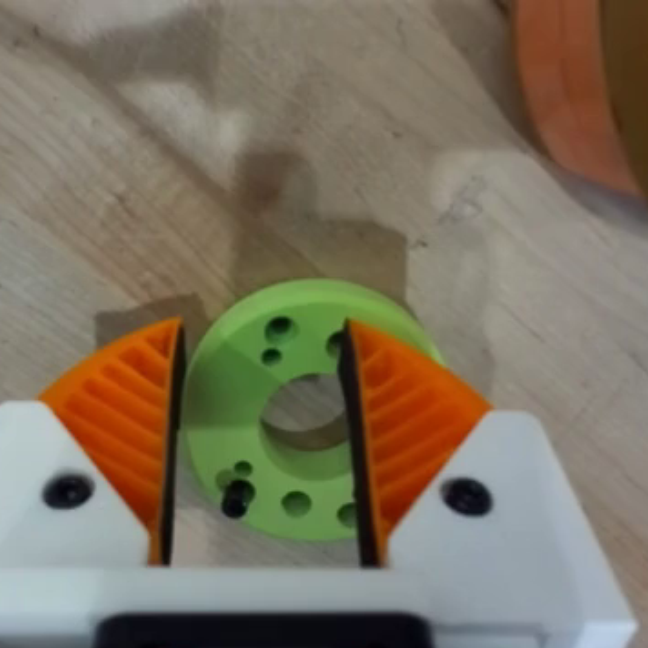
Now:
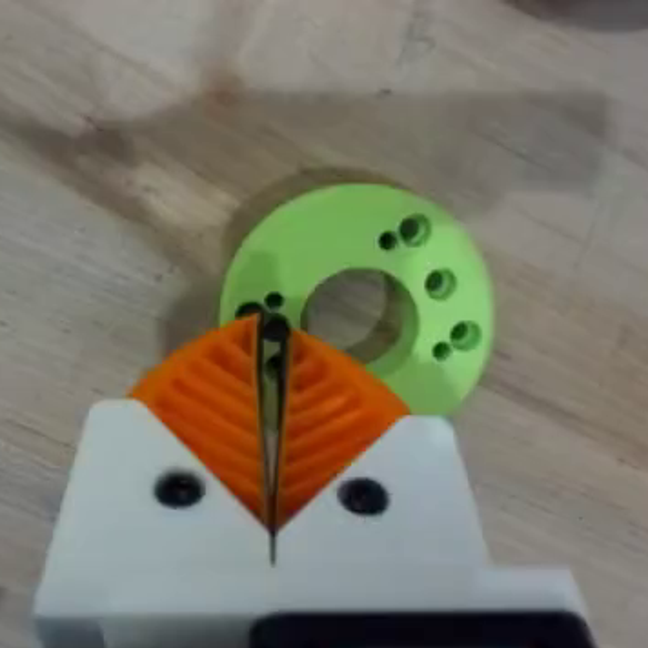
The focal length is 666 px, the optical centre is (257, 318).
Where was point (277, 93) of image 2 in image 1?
[313, 218]
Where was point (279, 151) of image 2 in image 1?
[300, 273]
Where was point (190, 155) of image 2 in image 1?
[211, 256]
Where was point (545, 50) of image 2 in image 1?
[586, 239]
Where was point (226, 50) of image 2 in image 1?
[273, 164]
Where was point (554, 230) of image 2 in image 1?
[542, 406]
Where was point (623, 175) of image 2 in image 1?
[623, 372]
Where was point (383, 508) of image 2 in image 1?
on the gripper
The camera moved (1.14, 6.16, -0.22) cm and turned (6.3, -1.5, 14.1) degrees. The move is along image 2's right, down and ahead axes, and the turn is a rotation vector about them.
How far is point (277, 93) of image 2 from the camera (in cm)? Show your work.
In image 1: (313, 218)
Lens distortion: small
Without the rotation = (313, 218) rotated by (-6.3, 1.5, -14.1) degrees = (313, 278)
Parallax in y = 278 - 93 = 185 px
Pixels from centre = 278 - 318 = -40 px
Depth = (focal length × move down - pixels from centre × move ahead) / parallax = (666 × 6.16 - (-40) × (-0.22)) / 185 = (4102.56 - 8.8) / 185 = 4093.76 / 185 = 22.1 cm
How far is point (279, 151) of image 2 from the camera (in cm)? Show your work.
In image 1: (300, 273)
Lens distortion: small
Without the rotation = (300, 273) rotated by (-6.3, 1.5, -14.1) degrees = (314, 334)
Parallax in y = 334 - 151 = 183 px
Pixels from centre = 334 - 318 = 16 px
Depth = (focal length × move down - pixels from centre × move ahead) / parallax = (666 × 6.16 - 16 × (-0.22)) / 183 = (4102.56 - (-3.52)) / 183 = 4106.08 / 183 = 22.4 cm
